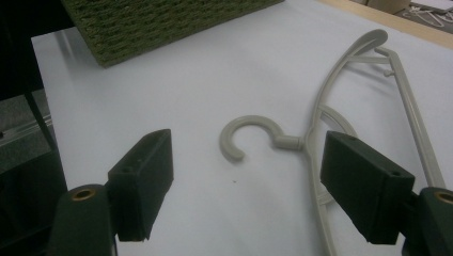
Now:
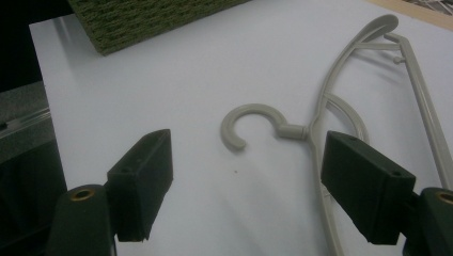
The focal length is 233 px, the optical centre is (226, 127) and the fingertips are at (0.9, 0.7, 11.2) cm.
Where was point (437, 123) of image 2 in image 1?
[424, 131]
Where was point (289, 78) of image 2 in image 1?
[284, 90]
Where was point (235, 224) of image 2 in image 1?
[234, 232]
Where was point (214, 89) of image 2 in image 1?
[212, 100]
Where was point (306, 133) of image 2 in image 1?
[301, 144]
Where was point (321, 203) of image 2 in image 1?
[317, 212]
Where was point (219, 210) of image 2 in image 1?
[218, 218]
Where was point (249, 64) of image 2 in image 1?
[246, 77]
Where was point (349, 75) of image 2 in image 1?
[342, 87]
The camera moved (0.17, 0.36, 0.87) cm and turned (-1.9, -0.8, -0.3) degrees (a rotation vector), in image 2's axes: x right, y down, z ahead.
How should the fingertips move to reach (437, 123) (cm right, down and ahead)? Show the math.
Match in image 1: (424, 131)
Lens distortion: small
Without the rotation = (424, 131) rotated by (1.9, 0.8, 0.3) degrees = (430, 124)
Parallax in x = 430 - 437 = -7 px, too small to triangulate
Estimated depth: about 21.5 cm
Right of the camera: about 19.7 cm
Down from the camera: about -0.4 cm
From the fingertips = (right, down, depth) - fingertips = (19.7, -0.4, 21.5) - (0.9, 0.7, 11.2) = (18.8, -1.1, 10.3) cm
Would the fingertips close on that exact spot? no
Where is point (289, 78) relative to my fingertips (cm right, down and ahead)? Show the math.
Match in image 1: (284, 90)
Lens distortion: small
Without the rotation = (284, 90) rotated by (1.9, 0.8, 0.3) degrees = (288, 82)
Parallax in y = 82 - 78 = 4 px, too small to triangulate
Estimated depth: about 28.2 cm
Right of the camera = (x - centre x) * depth / focal length = (289 - 226) * 28.2 / 233 = 7.6 cm
Down from the camera = (y - centre y) * depth / focal length = (78 - 127) * 28.2 / 233 = -5.9 cm
From the fingertips = (right, down, depth) - fingertips = (7.6, -5.9, 28.2) - (0.9, 0.7, 11.2) = (6.7, -6.6, 17.0) cm
Would the fingertips close on that exact spot? no
